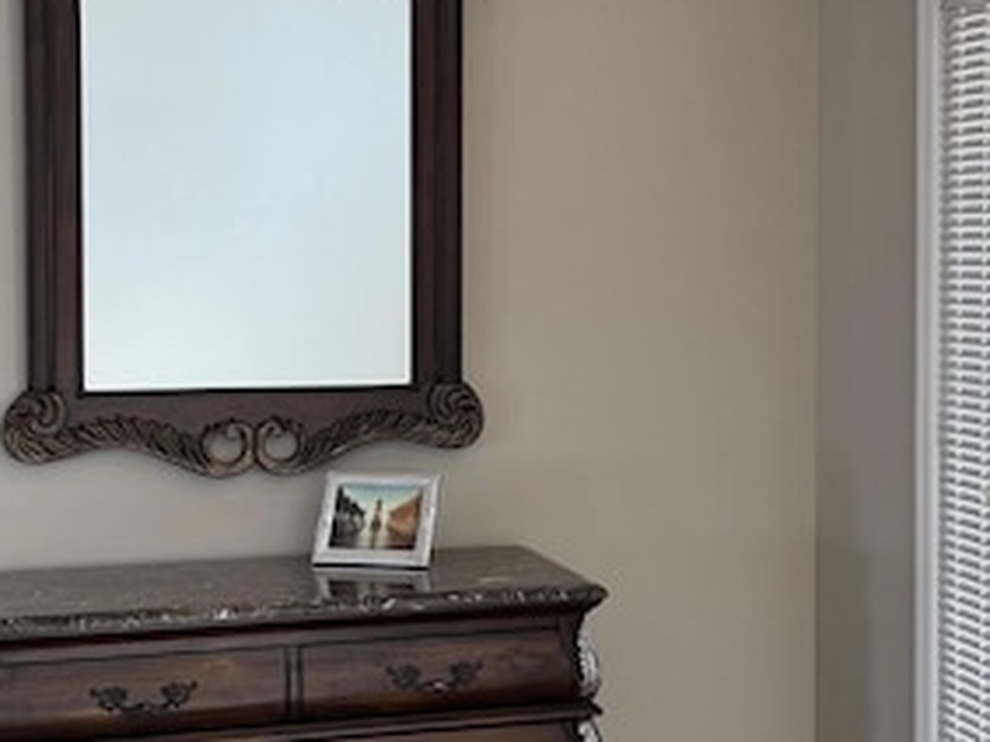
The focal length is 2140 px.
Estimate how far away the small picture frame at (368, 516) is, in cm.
388.7
